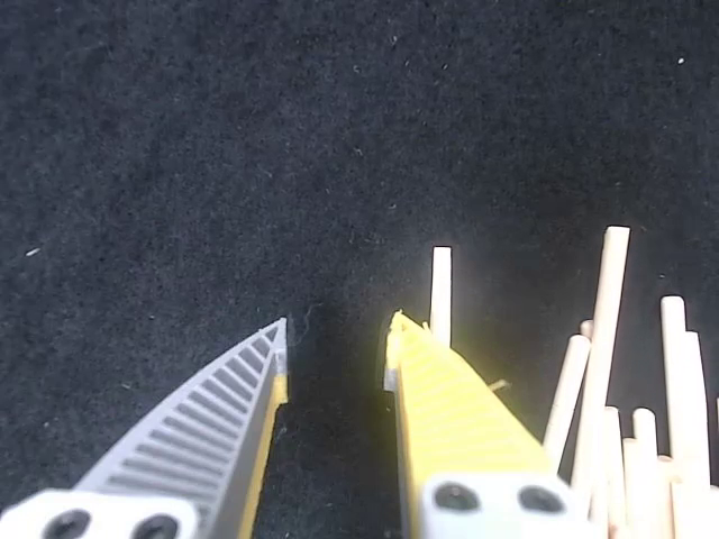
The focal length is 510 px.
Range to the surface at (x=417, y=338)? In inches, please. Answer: around 4.7 inches
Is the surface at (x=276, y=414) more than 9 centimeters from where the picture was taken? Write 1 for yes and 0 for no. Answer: 1
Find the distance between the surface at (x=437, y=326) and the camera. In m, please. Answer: around 0.140 meters
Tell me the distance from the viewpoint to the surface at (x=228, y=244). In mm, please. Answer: around 133 millimeters
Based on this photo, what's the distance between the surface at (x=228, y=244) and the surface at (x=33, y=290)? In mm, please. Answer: around 49 millimeters
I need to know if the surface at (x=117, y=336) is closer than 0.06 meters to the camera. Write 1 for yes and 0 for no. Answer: 0
